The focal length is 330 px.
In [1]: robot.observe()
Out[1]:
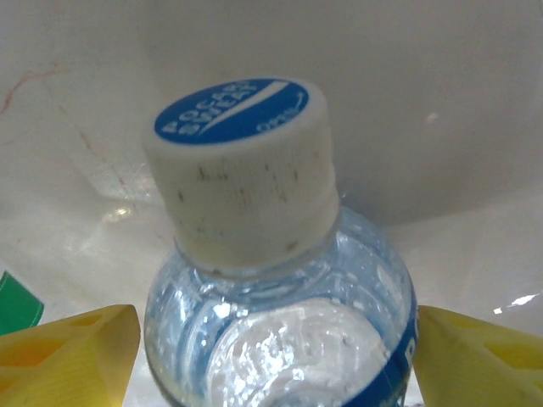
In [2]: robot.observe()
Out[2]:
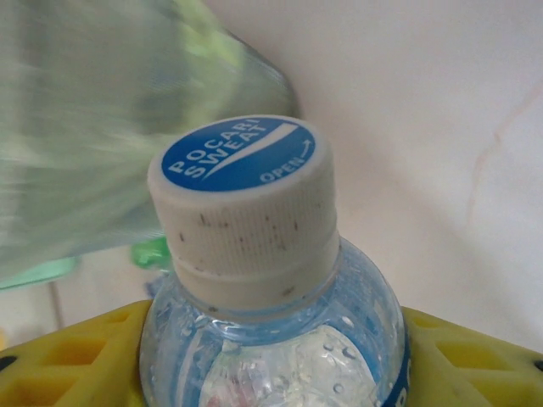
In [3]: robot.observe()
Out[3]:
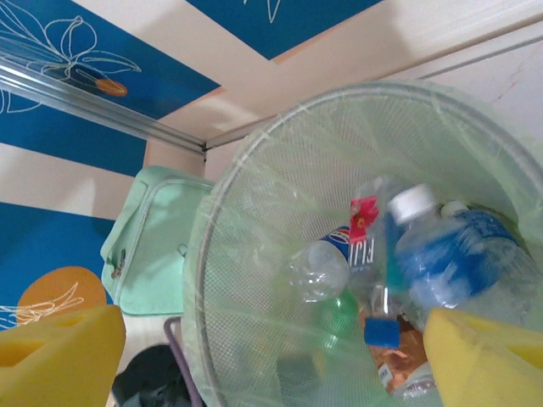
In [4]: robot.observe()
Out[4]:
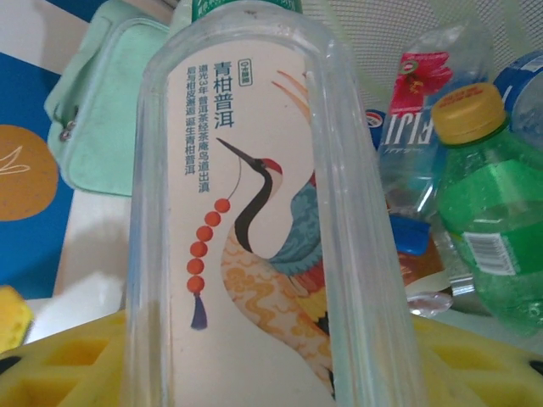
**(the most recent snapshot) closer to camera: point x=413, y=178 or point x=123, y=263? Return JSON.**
{"value": "point x=413, y=178"}

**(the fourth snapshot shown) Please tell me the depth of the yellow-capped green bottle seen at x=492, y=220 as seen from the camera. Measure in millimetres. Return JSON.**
{"value_mm": 163}

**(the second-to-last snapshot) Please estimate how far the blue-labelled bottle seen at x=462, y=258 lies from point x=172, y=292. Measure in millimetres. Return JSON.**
{"value_mm": 497}

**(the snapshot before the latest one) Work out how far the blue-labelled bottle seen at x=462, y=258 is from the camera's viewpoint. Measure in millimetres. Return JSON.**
{"value_mm": 235}

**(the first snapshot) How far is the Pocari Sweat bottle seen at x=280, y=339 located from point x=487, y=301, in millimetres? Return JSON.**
{"value_mm": 95}

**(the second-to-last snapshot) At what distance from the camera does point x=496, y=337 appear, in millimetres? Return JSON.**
{"value_mm": 72}

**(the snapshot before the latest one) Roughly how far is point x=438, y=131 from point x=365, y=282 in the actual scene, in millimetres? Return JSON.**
{"value_mm": 160}

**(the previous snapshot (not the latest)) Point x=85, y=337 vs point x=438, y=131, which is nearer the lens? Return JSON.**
{"value": "point x=85, y=337"}

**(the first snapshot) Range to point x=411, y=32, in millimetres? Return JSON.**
{"value_mm": 72}

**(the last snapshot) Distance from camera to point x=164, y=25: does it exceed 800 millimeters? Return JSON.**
{"value": false}

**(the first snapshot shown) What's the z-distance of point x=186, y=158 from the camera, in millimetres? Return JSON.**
{"value_mm": 67}

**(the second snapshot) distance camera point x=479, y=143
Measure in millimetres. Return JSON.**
{"value_mm": 287}

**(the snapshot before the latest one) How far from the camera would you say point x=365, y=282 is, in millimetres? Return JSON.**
{"value_mm": 309}

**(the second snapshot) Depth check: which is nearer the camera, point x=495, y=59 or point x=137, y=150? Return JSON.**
{"value": "point x=137, y=150"}

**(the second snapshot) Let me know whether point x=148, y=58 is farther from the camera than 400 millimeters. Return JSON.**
{"value": false}

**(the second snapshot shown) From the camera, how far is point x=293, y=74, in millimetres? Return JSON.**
{"value_mm": 385}

